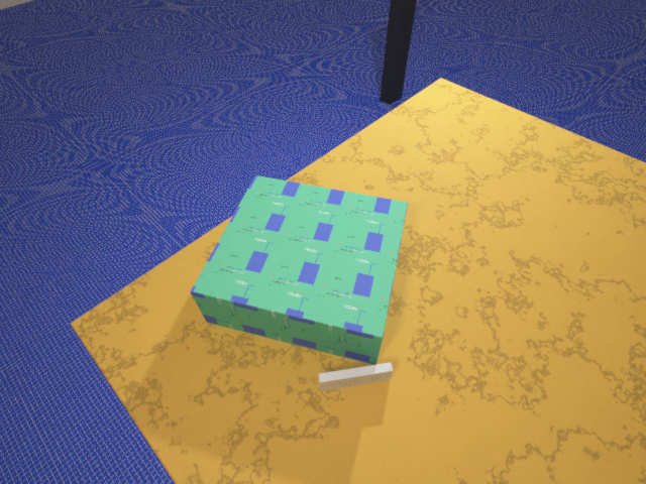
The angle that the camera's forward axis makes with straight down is 39 degrees.
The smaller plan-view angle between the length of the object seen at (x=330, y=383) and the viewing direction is 83 degrees.
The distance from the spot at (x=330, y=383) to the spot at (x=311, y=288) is 5 inches.
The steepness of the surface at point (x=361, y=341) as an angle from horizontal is 90 degrees.
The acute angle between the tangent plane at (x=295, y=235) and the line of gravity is 90 degrees.
